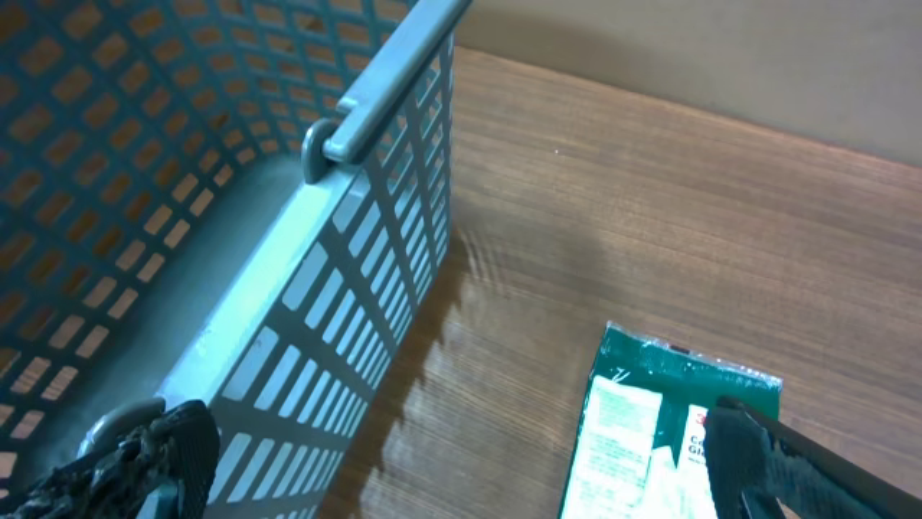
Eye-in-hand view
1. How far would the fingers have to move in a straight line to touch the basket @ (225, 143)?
My estimate: 0.439 m.
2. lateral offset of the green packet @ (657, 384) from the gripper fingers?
I'd say 0.150 m to the right.
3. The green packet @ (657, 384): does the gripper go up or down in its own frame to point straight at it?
It's down.
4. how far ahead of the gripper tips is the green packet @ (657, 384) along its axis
Still 0.210 m.
